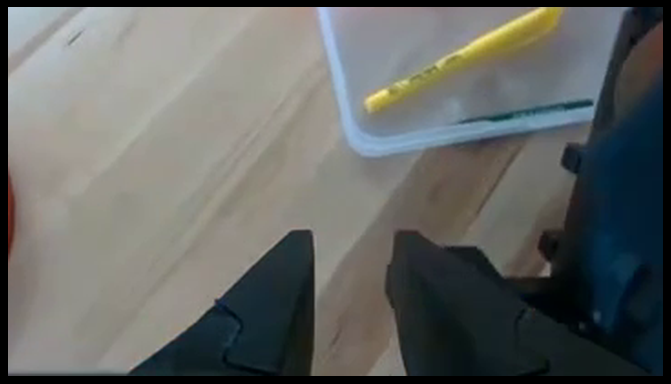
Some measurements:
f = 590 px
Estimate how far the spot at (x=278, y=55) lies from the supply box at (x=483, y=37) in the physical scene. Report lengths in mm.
Approx. 125mm

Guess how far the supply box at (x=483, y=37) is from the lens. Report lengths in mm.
Approx. 359mm

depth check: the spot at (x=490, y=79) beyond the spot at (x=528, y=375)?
Yes

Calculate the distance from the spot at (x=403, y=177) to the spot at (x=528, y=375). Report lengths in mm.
Approx. 278mm

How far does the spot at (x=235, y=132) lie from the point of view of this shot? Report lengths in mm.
Approx. 339mm

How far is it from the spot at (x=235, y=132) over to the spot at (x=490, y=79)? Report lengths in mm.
Approx. 156mm

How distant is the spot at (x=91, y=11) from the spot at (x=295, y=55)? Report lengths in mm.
Approx. 132mm

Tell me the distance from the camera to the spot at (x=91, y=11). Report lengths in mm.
Approx. 358mm

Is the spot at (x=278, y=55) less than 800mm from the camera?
Yes

